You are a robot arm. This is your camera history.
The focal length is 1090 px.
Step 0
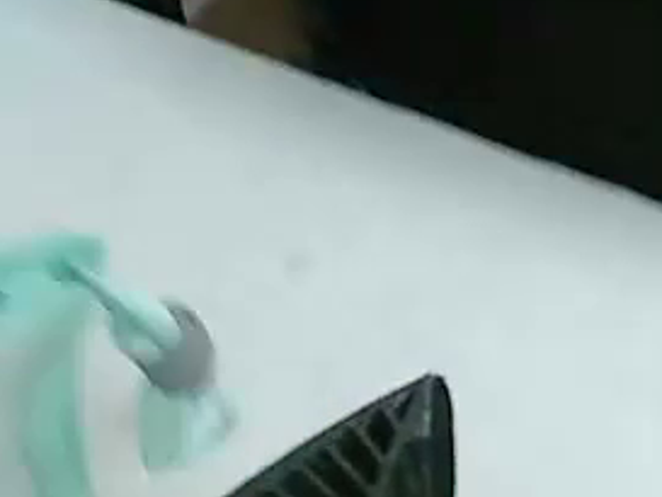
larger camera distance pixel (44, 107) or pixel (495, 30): pixel (495, 30)
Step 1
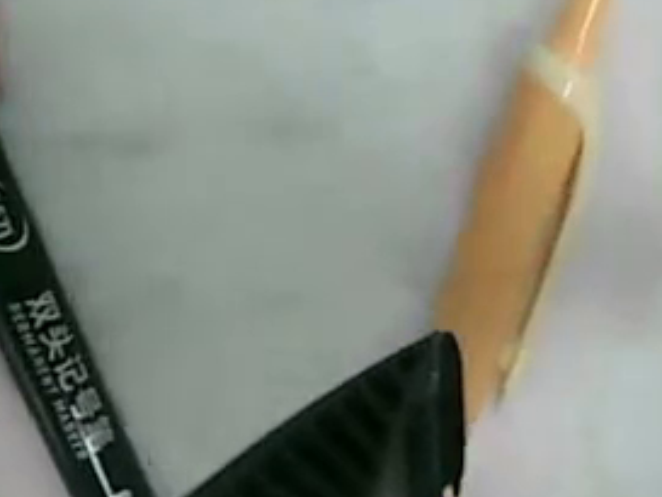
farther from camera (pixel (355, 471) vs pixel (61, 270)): pixel (61, 270)
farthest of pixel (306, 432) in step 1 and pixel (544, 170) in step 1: pixel (544, 170) in step 1
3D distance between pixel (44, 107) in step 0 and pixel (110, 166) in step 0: 4.9 centimetres
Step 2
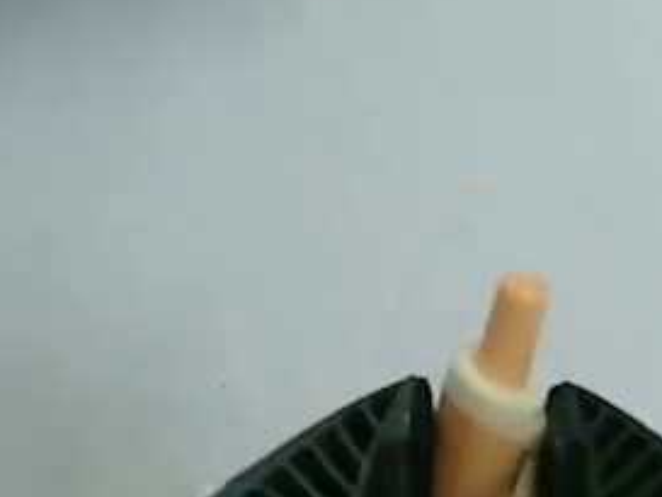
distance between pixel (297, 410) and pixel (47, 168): 13.7 centimetres
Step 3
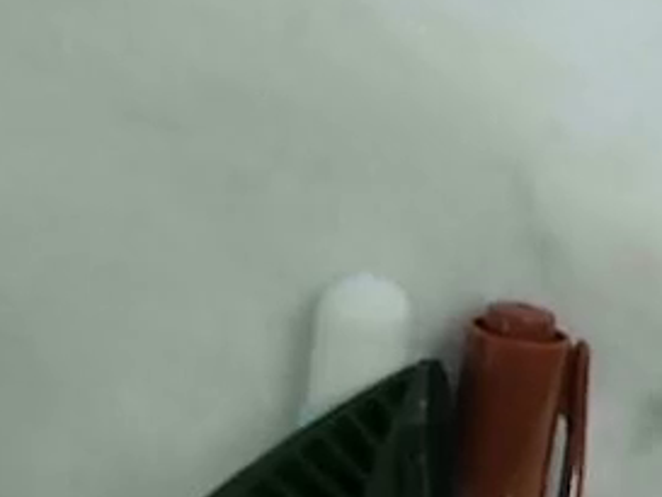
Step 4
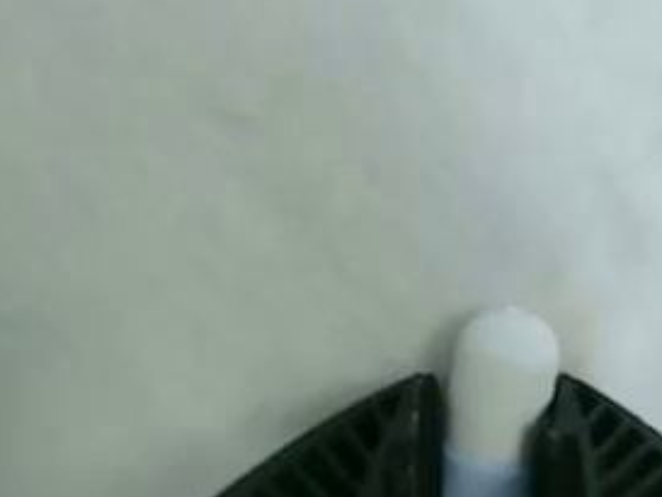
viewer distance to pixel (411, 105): 13.6 centimetres
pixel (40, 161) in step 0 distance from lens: 53.2 centimetres
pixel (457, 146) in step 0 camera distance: 56.4 centimetres
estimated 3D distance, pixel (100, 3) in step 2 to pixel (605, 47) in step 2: 19.9 centimetres
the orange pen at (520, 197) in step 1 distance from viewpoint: 15.6 centimetres
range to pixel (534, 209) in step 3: 14.4 centimetres
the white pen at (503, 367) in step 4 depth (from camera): 13.3 centimetres
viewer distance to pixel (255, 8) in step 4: 13.7 centimetres
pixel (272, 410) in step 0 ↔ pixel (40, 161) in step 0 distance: 17.1 centimetres
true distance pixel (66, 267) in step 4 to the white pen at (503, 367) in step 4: 5.9 centimetres
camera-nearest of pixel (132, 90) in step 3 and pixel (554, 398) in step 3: pixel (554, 398) in step 3
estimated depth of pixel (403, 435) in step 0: 12.2 centimetres
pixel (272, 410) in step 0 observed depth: 45.1 centimetres
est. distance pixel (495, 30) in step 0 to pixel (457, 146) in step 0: 15.9 centimetres
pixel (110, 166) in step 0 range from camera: 53.3 centimetres
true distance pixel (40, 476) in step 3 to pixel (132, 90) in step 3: 5.6 centimetres
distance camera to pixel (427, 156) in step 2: 39.4 centimetres
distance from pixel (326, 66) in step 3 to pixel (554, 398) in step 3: 5.4 centimetres
